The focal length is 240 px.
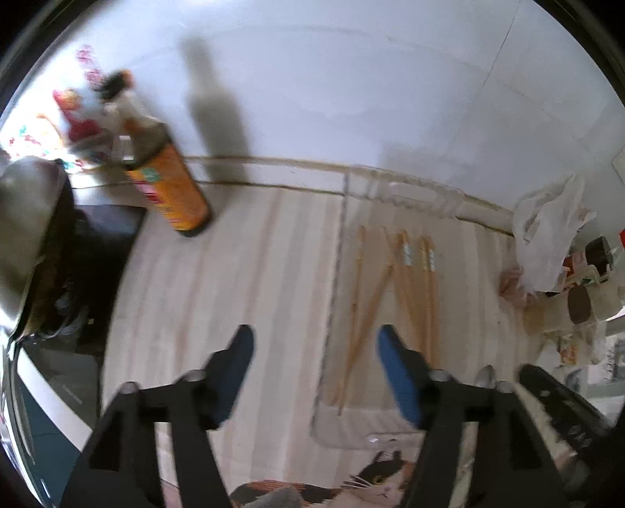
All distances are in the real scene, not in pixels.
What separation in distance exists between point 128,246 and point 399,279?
0.400 m

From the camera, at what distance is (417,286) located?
28.4 centimetres

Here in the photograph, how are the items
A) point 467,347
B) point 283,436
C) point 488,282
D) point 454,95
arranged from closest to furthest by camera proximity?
1. point 454,95
2. point 283,436
3. point 467,347
4. point 488,282

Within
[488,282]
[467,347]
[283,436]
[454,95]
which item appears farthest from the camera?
[488,282]

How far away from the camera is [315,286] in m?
0.282

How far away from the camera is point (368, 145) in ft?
0.827

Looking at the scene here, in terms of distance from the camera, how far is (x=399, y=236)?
30.7 cm

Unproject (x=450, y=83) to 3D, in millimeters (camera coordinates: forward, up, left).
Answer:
(149, 170, -125)

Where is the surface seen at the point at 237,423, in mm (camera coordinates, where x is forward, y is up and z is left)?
(222, -181, 90)

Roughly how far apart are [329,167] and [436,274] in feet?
0.655

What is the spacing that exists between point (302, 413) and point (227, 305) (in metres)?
0.153

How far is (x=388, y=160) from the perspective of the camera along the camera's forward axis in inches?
10.55

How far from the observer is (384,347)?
0.101 m

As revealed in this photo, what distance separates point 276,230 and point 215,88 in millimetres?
196

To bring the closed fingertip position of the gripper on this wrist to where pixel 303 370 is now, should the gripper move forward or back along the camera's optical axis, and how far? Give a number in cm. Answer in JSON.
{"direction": "forward", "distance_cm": 11.8}

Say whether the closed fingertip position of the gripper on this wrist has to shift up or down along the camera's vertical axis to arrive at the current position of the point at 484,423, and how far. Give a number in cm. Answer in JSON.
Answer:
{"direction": "down", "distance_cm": 2.0}

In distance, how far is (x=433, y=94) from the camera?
0.549ft

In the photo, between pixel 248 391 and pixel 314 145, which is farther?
pixel 314 145

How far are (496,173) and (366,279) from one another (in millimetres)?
232

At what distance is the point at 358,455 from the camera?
21.1cm

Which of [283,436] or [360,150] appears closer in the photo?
[283,436]

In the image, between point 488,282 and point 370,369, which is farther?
point 488,282

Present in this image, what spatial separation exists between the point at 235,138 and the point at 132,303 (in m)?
0.268

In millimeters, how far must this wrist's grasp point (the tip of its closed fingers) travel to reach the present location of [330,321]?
142

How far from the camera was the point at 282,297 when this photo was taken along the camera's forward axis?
27.7 cm

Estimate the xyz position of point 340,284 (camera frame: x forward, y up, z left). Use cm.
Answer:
(28.4, -2.2, -2.9)

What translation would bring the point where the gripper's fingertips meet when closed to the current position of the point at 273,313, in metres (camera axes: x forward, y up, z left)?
(0.139, -0.021, 0.049)
